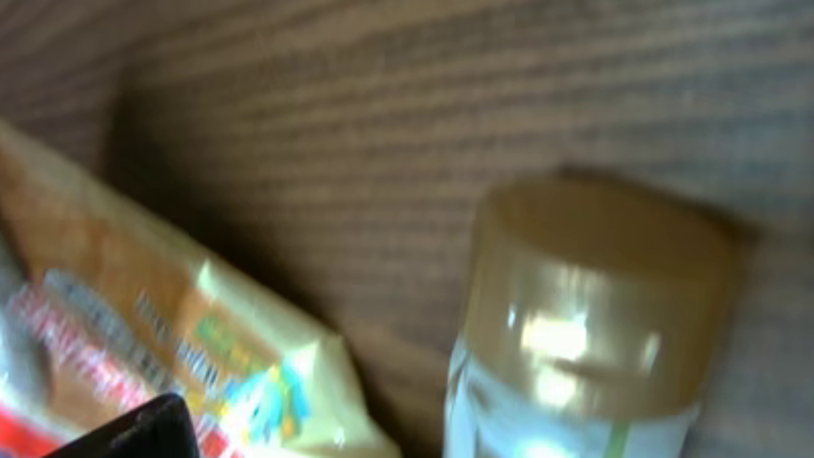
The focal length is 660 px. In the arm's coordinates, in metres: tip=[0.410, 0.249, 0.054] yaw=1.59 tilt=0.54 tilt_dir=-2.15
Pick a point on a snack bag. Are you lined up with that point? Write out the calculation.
Snack bag: pixel (55, 310)
Spot straight below the gripper: (556, 387)
Offset right in the picture ≈ -0.113 m
Offset up in the picture ≈ 0.001 m
Picture right, in the arm's axes = (cos(yaw), sin(yaw)) = (cos(1.59), sin(1.59)) = (-0.019, 1.000)
Picture up, in the arm's axes = (-sin(yaw), cos(yaw)) = (-1.000, -0.019)
Move = offset right * picture right + offset up * picture up = -0.113 * (-0.019, 1.000) + 0.001 * (-1.000, -0.019) = (0.001, -0.113) m
Goal = tip + move = (0.410, 0.249) + (0.001, -0.113) = (0.411, 0.136) m
Distance to move = sqrt(0.001^2 + (-0.113)^2) = 0.113 m
Lined up (within 0.02 m)? 0.113 >= 0.02, so no
